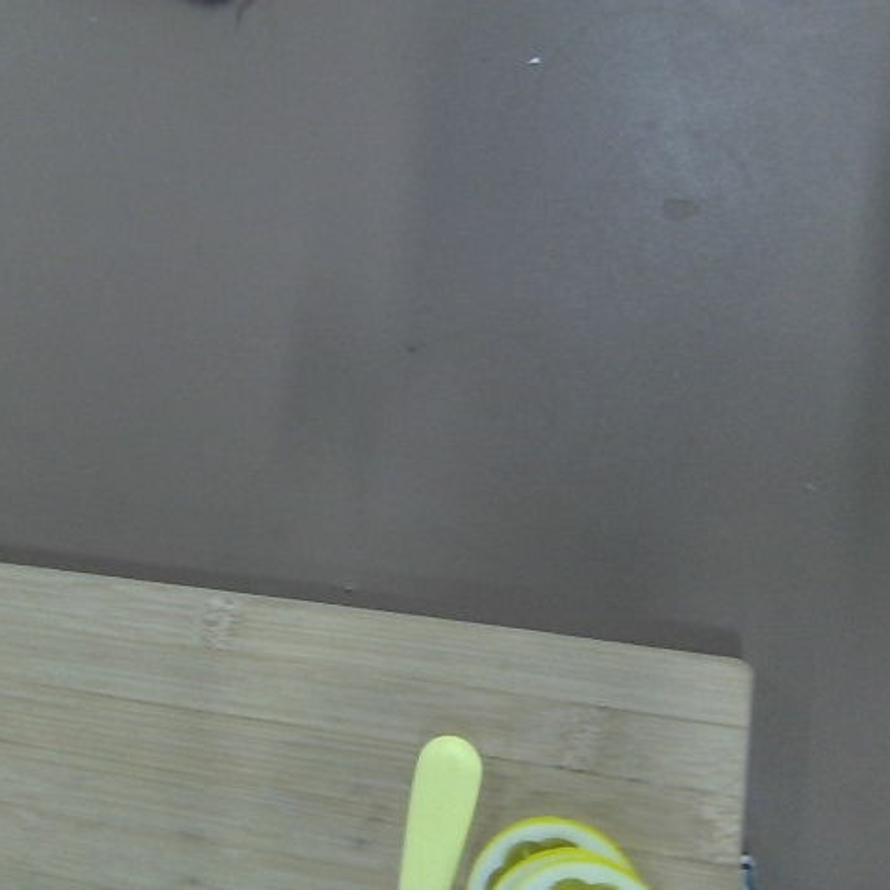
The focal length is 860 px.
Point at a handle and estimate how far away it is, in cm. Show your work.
Location: (449, 770)
Endpoints: (409, 809), (469, 821)
Apparent span = sqrt((469 - 409)**2 + (821 - 809)**2) = 61 px
True span ~ 2.1 cm
Depth = focal length * true span / apparent span = 860 * 2.1 / 61 = 29.6 cm
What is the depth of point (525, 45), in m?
0.333
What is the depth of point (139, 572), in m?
0.335
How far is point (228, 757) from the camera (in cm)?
31.3
